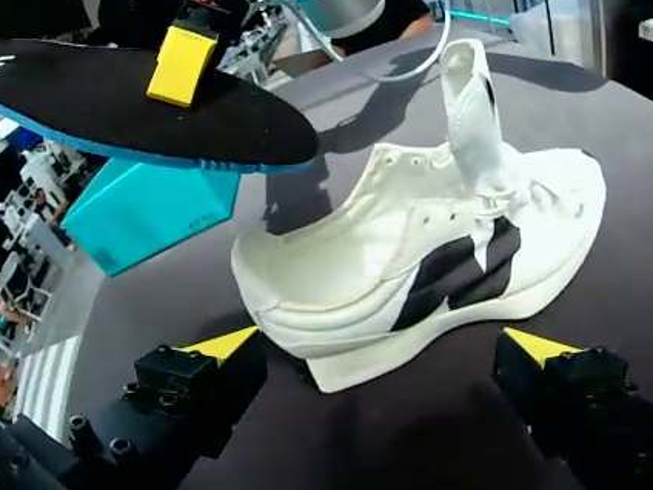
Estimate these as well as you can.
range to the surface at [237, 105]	0.140 meters
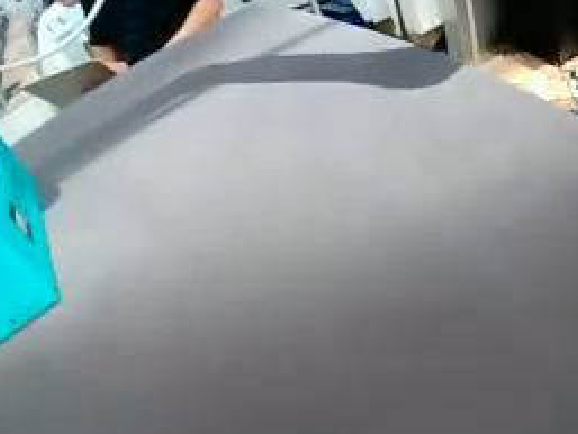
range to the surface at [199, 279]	0.481 meters
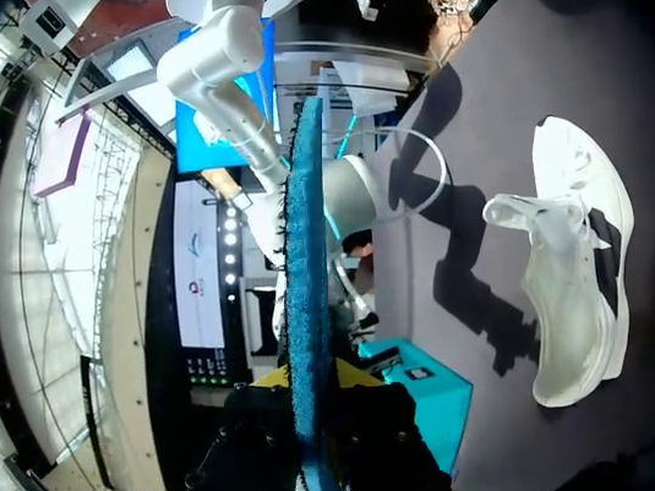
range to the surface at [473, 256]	0.417 meters
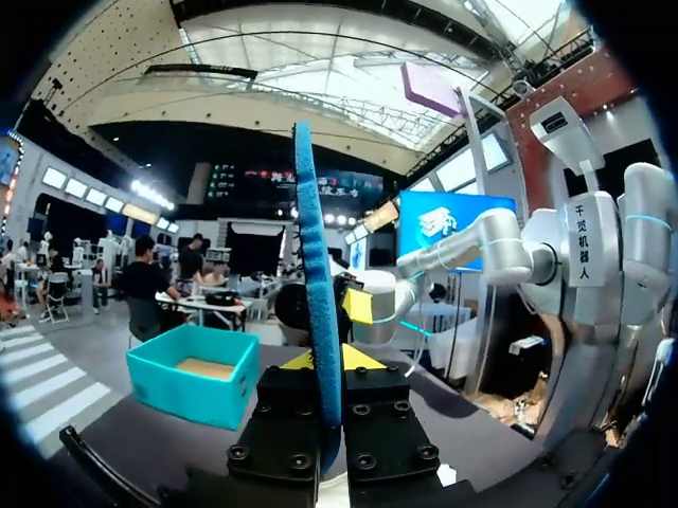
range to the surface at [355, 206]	6.621 meters
